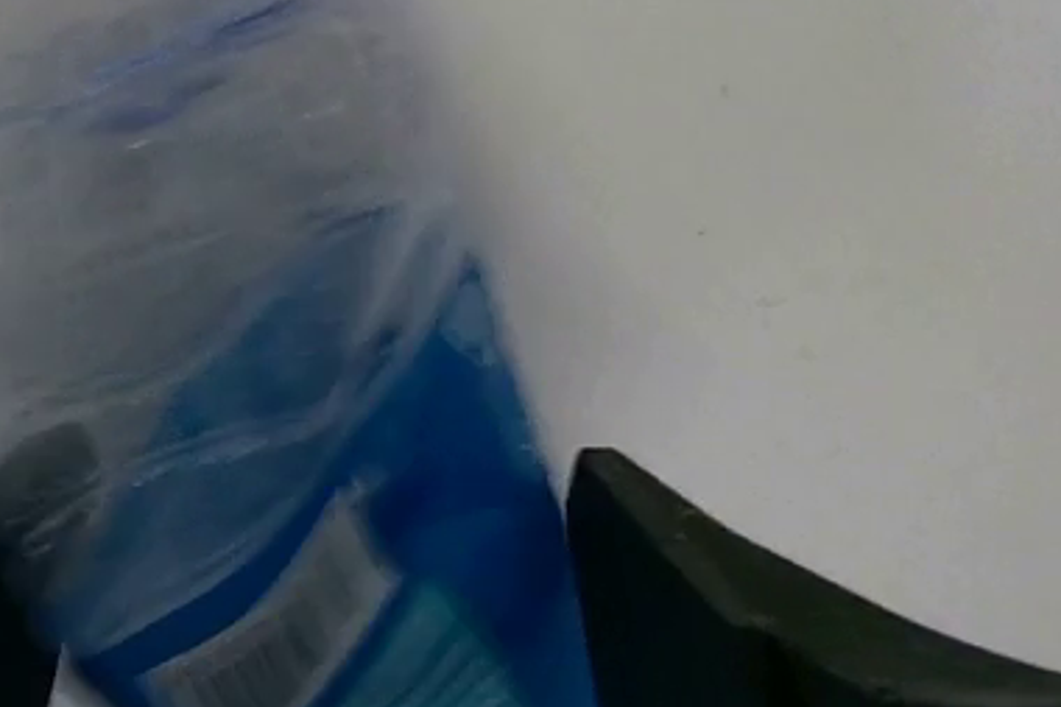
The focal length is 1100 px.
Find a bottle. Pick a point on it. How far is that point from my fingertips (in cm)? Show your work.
Where the fingertips would meet: at (323, 463), depth ≈ 14.9 cm
Bottle: at (261, 482), depth ≈ 10.9 cm
Ahead = object depth - fingertip depth = 10.9 - 14.9 = -4.0 cm
Right of the fingertips ≈ -0.5 cm
Down from the fingertips ≈ -0.3 cm
Total distance = sqrt(ahead^2 + right^2 + down^2) = sqrt((-4.0)^2 + (-0.5)^2 + (-0.3)^2) = 4.0 cm
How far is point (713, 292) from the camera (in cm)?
19.3
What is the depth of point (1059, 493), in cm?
24.4
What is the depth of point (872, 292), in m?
0.20
